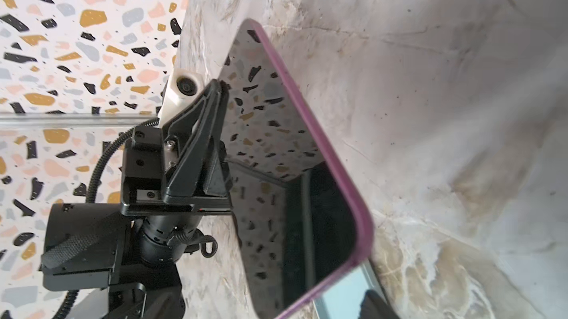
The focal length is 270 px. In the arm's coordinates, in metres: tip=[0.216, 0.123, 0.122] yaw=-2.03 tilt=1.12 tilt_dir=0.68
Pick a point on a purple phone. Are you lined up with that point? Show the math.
Purple phone: at (300, 211)
Going straight down, the gripper lands at: (289, 297)
Error right in the image ≈ -0.001 m
Error up in the image ≈ 0.030 m
Image right, in the arm's axes = (cos(yaw), sin(yaw)) = (cos(-2.03), sin(-2.03)) = (-0.443, -0.896)
Image up, in the arm's axes = (-sin(yaw), cos(yaw)) = (0.896, -0.443)
Move = error right * image right + error up * image up = -0.001 * (-0.443, -0.896) + 0.030 * (0.896, -0.443) = (0.027, -0.012) m
Goal = tip + move = (0.216, 0.123) + (0.027, -0.012) = (0.243, 0.111) m
Distance to move = sqrt(0.027^2 + (-0.012)^2) = 0.030 m
Lined up (within 0.02 m)? 0.030 >= 0.02, so no
